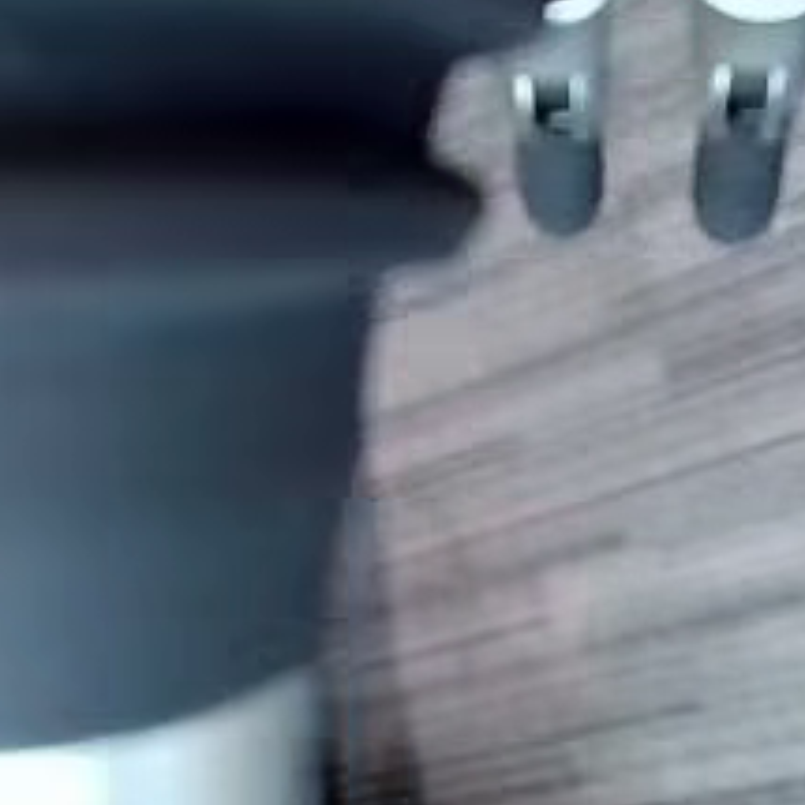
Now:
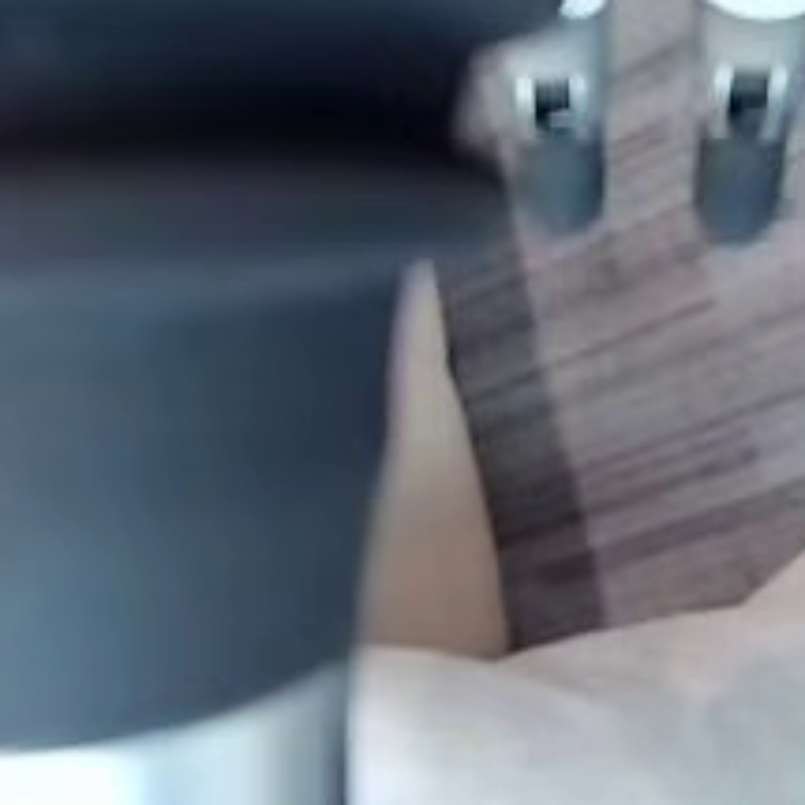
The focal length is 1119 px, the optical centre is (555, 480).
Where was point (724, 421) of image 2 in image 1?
[552, 741]
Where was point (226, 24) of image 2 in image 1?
on the gripper
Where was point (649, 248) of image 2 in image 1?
[495, 556]
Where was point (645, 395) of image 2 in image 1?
[485, 702]
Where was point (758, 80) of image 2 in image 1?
on the gripper
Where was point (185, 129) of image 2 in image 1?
on the gripper
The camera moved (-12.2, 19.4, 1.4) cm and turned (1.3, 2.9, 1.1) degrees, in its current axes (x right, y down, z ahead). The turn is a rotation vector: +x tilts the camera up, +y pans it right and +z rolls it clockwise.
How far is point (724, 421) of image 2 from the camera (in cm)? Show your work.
Match in image 1: (552, 741)
Lens distortion: small
Without the rotation = (552, 741) rotated by (-1.3, -2.9, -1.1) degrees = (500, 769)
Shift in y = 769 - 421 = 348 px
Pixels from centre = 769 - 480 = 289 px
Depth = (focal length * move down - pixels from centre * move ahead) / shift = (1119 * 19.4 - 289 * 1.4) / 348 = (21708.6 - 404.6) / 348 = 21304 / 348 = 61.2 cm
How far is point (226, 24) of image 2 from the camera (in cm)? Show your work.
Match in image 1: it moves with the camera, so can't triangulate
Depth ~ 4.2 cm
